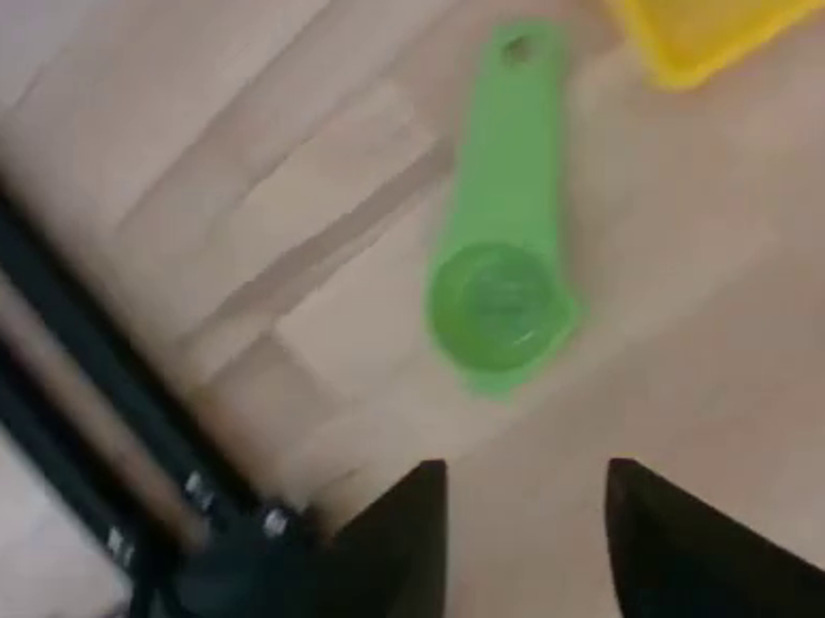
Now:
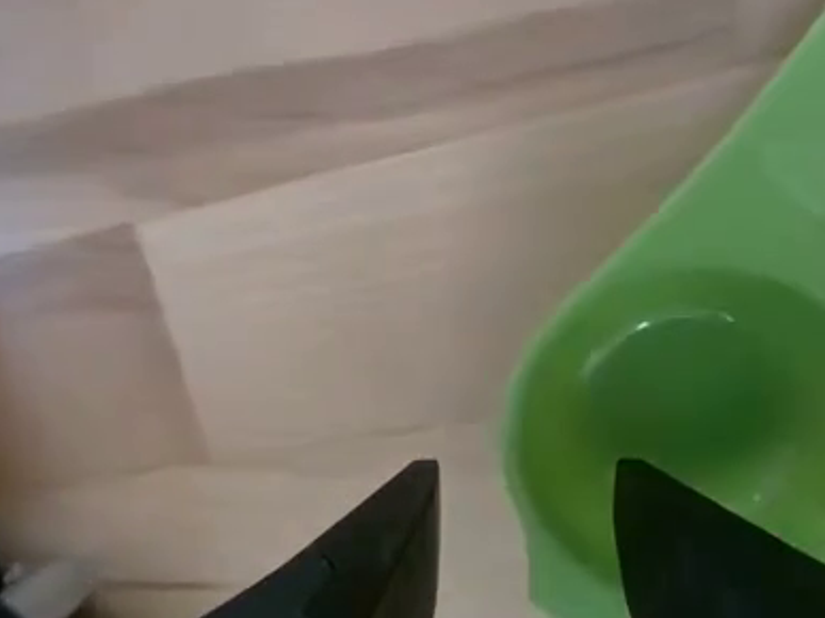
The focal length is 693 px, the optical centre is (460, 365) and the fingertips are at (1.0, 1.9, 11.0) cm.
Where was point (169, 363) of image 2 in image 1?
[305, 377]
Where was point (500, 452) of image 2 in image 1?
[440, 351]
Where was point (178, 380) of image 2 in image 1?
[312, 384]
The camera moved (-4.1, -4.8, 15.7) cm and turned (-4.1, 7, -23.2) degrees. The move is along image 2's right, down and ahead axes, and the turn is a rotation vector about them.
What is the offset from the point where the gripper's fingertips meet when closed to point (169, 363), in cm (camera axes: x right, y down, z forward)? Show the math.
Same point in image 1: (305, 377)
Lens distortion: small
With the camera's turn undone = (305, 377) rotated by (4.1, -7, 23.2) degrees = (233, 246)
Shift in y = 246 - 363 = -117 px
Pixels from centre = 246 - 365 = -119 px
Depth = (focal length * move down - pixels from centre * move ahead) / shift = (693 * (-4.8) - (-119) * 15.7) / (-117) = (-3326.4 - (-1868.3)) / (-117) = -1458.1 / (-117) = 12.5 cm
Right of the camera = (x - centre x) * depth / focal length = (169 - 460) * 12.5 / 693 = -5.2 cm
Down from the camera = (y - centre y) * depth / focal length = (363 - 365) * 12.5 / 693 = 0.0 cm
Offset = (right, down, depth) - fingertips = (-5.2, 0.0, 12.5) - (1.0, 1.9, 11.0) = (-6.2, -1.9, 1.5) cm
Would the fingertips close on that exact spot? no
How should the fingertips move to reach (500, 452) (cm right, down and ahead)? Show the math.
Same point in image 1: (440, 351)
Lens distortion: small
With the camera's turn undone = (440, 351) rotated by (4.1, -7, 23.2) degrees = (374, 278)
Shift in y = 278 - 452 = -174 px
Pixels from centre = 278 - 365 = -87 px
Depth = (focal length * move down - pixels from centre * move ahead) / shift = (693 * (-4.8) - (-87) * 15.7) / (-174) = (-3326.4 - (-1365.9)) / (-174) = -1960.5 / (-174) = 11.3 cm
Right of the camera = (x - centre x) * depth / focal length = (500 - 460) * 11.3 / 693 = 0.7 cm
Down from the camera = (y - centre y) * depth / focal length = (452 - 365) * 11.3 / 693 = 1.4 cm
Offset = (right, down, depth) - fingertips = (0.7, 1.4, 11.3) - (1.0, 1.9, 11.0) = (-0.3, -0.5, 0.3) cm
Would the fingertips close on that exact spot? yes
